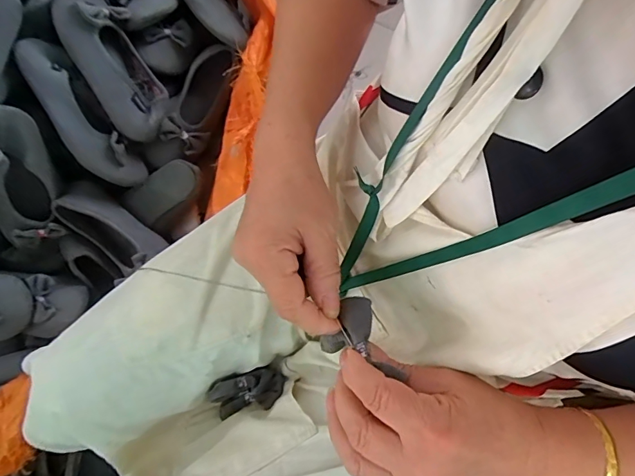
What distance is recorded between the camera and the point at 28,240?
0.688 metres

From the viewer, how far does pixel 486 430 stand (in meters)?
0.232

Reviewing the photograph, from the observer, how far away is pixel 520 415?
246mm

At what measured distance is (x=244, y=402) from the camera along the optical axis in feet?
1.551

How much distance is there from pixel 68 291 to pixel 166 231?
0.577 ft

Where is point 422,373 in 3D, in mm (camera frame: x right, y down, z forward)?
(68, 87, 269)

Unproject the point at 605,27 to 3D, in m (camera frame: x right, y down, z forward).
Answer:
(0.113, -0.082, 0.158)

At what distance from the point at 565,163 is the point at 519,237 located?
0.040m

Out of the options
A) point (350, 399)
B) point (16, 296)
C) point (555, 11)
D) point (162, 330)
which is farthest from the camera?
point (16, 296)

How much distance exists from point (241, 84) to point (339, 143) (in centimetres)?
28.2

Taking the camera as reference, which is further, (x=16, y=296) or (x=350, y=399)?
(x=16, y=296)

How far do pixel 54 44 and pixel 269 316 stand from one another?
22.35 inches

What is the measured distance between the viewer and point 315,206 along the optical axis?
0.908 ft

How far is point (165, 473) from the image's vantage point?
1.499 ft

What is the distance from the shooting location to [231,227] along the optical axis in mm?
429

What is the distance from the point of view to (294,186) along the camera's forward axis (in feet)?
0.921

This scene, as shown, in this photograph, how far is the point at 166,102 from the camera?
26.52 inches

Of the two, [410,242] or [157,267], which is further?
[157,267]

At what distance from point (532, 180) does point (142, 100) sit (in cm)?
62.3

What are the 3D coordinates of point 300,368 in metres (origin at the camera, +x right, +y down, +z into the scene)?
(-0.018, 0.141, 0.459)

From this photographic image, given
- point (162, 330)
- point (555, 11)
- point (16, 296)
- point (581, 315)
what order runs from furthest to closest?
point (16, 296)
point (162, 330)
point (581, 315)
point (555, 11)

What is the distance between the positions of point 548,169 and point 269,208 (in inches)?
6.34

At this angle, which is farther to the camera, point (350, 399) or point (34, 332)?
point (34, 332)
